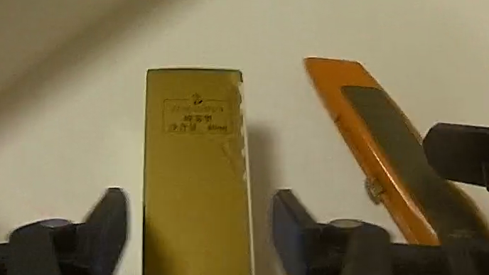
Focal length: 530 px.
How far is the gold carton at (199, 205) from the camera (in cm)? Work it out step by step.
Actual span ~ 3.5 cm
Opposite edges: (142, 206), (249, 205)
Span in the image = sqrt((249 - 142)**2 + (206 - 205)**2) = 107 px
Distance from the camera = focal length * actual span / span in the image = 530 * 3.5 / 107 = 17.3 cm
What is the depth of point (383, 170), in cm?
22.1
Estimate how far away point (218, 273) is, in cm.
15.6
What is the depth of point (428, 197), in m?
0.212
